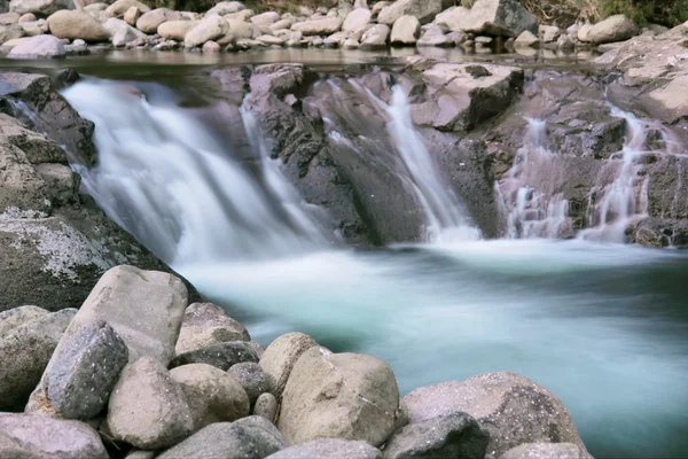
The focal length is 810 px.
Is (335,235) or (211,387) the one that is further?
(335,235)

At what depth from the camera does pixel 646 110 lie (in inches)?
339

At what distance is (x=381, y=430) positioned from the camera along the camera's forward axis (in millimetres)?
2916

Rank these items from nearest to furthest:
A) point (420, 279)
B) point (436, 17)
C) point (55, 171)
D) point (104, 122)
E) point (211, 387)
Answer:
point (211, 387), point (55, 171), point (420, 279), point (104, 122), point (436, 17)

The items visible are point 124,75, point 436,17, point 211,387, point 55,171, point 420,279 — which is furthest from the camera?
point 436,17

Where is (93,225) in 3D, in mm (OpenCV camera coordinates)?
(-1682, -27, 5414)

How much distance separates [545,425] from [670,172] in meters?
5.44

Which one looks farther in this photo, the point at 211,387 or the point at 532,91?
the point at 532,91

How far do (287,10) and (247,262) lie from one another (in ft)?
57.6

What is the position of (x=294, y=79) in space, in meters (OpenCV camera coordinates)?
(-0.54, -1.61, 8.68)

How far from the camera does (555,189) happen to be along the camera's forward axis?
26.0 ft

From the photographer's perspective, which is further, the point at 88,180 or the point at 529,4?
the point at 529,4

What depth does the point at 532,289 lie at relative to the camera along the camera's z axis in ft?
20.6

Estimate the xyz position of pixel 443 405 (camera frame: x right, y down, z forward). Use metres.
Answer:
(0.40, 0.71, 3.26)

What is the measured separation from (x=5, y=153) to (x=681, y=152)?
6159 millimetres

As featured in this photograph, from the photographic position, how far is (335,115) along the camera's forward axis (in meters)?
8.55

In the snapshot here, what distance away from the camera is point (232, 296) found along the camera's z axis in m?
6.02

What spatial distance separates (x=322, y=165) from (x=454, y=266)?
1.72 m

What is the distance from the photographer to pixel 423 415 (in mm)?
3184

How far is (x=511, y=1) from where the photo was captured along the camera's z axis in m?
17.8

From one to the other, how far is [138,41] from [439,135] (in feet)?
37.6

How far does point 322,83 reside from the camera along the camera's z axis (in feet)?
29.5

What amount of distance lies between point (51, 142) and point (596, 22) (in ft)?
49.3
